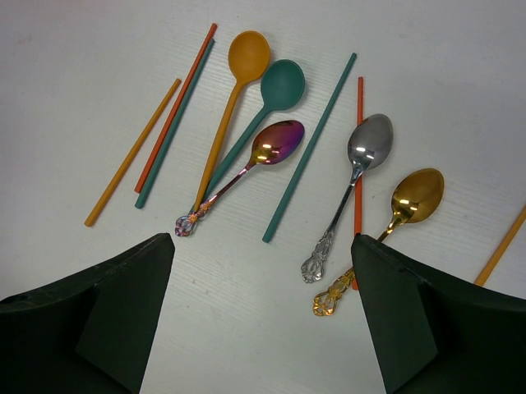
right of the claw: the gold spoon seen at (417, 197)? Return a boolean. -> true
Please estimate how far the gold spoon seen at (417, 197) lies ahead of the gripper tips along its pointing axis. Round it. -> 3 in
